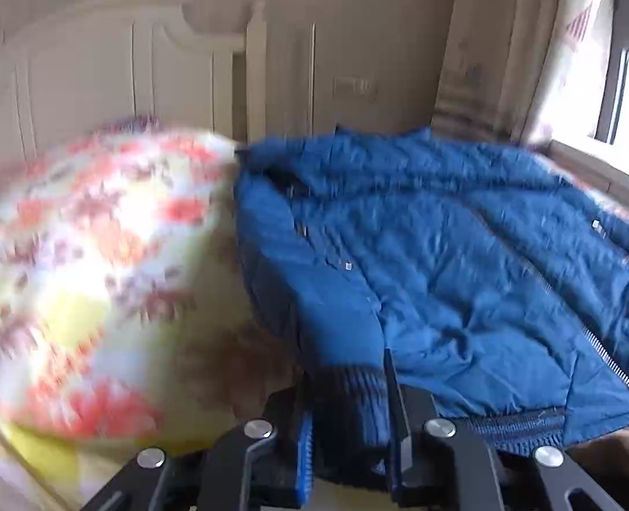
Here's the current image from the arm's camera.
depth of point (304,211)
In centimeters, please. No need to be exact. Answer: It's 34 cm away.
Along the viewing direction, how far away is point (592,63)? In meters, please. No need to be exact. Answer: 0.73 m or so.
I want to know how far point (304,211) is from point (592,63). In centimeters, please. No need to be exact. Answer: It comes to 111 cm.
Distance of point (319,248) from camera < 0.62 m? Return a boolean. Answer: True
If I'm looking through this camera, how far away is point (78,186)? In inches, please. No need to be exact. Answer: The camera is 14 in from point (78,186).
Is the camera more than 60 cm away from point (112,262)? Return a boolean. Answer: False
